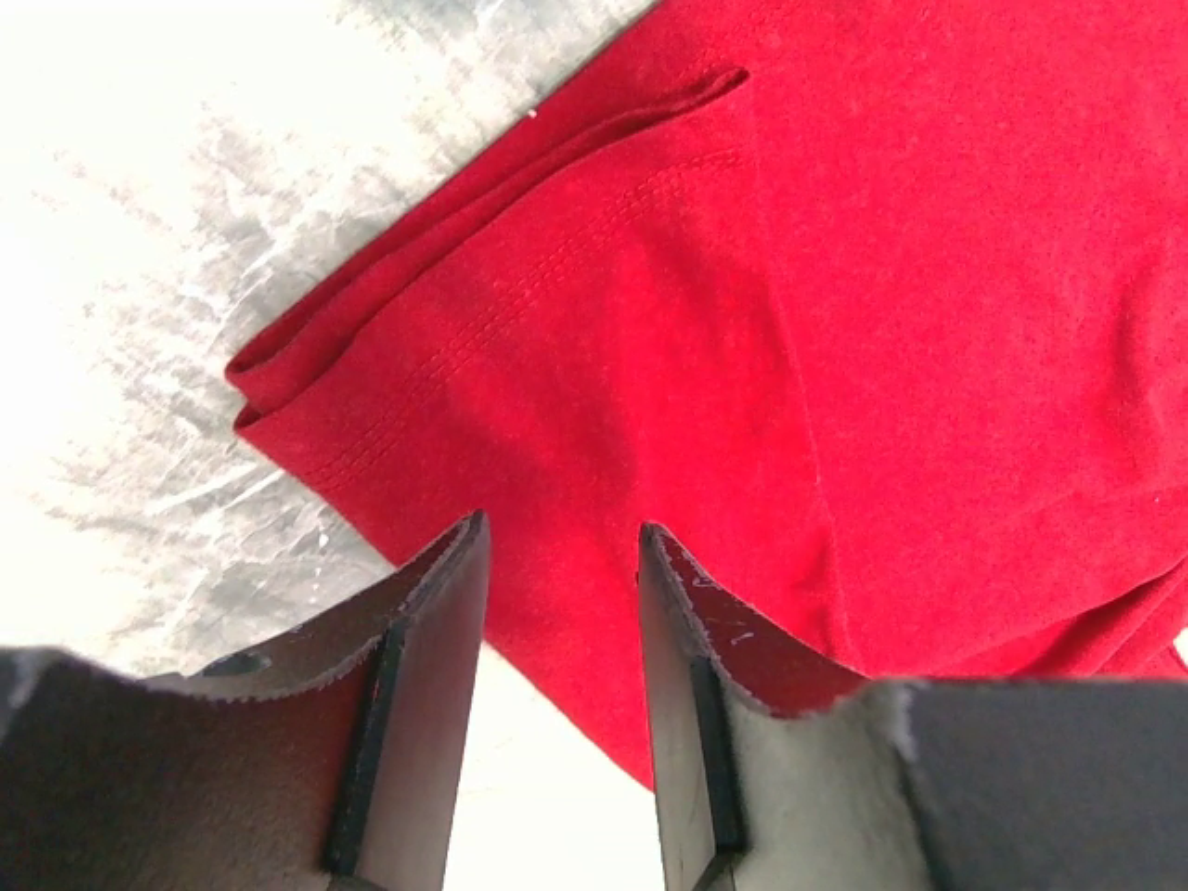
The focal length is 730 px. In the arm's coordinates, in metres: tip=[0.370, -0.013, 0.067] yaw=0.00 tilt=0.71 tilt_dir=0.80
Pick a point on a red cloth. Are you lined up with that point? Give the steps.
Red cloth: pixel (813, 292)
Where the gripper would land, going straight down: (469, 450)
Offset right in the image ≈ 0.115 m
Offset up in the image ≈ 0.032 m
Image right, in the arm's axes = (cos(yaw), sin(yaw)) = (cos(0.00), sin(0.00)) = (1.000, 0.000)
Image up, in the arm's axes = (-sin(yaw), cos(yaw)) = (0.000, 1.000)
Move = offset right × image right + offset up × image up = 0.115 × (1.000, 0.000) + 0.032 × (0.000, 1.000) = (0.115, 0.032) m
Target = tip + move = (0.370, -0.013) + (0.115, 0.032) = (0.485, 0.019) m
Distance to move = √(0.115² + 0.032²) = 0.119 m
Lined up (within 0.02 m)? 0.119 ≥ 0.02, so no
